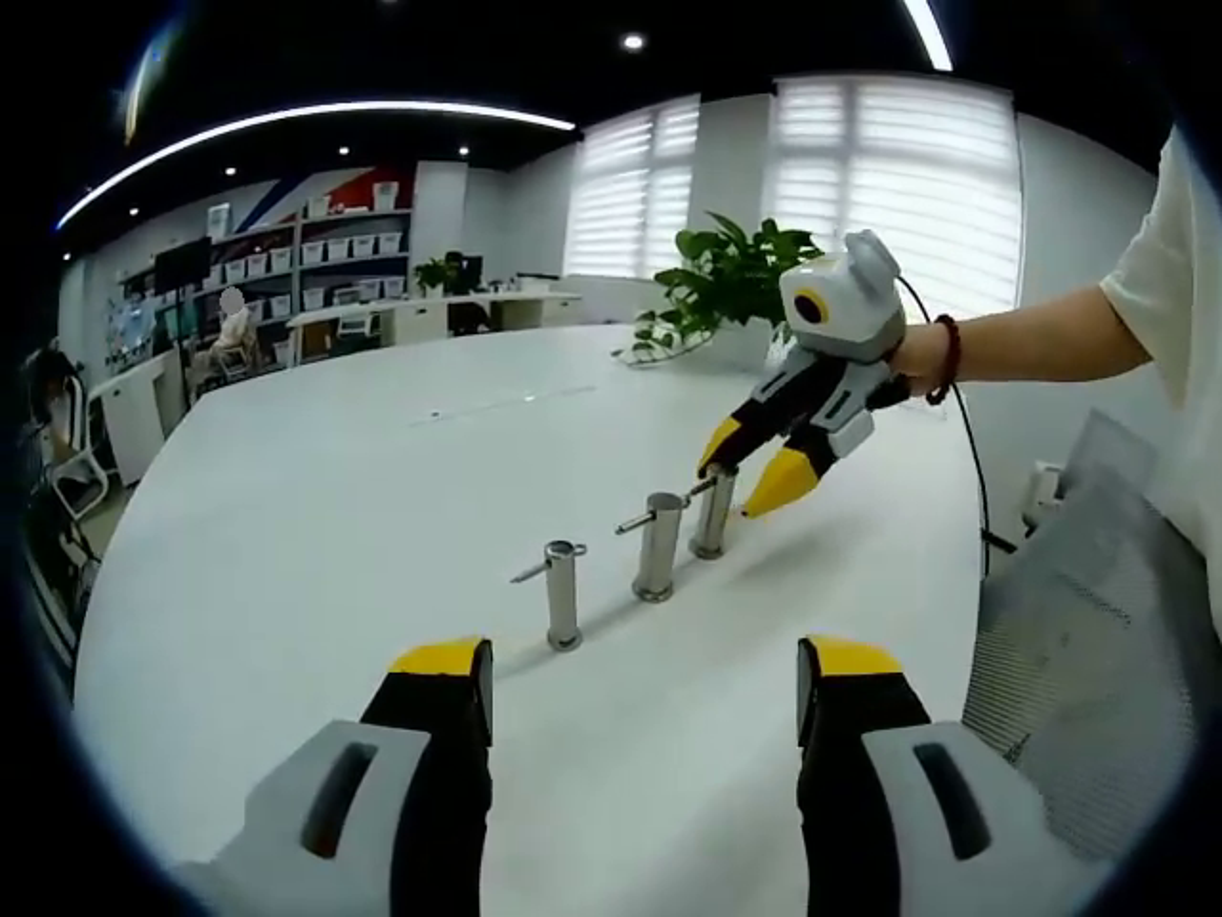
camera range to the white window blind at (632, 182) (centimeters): 310
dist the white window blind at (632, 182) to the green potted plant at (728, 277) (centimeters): 325
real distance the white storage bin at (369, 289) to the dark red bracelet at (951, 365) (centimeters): 538
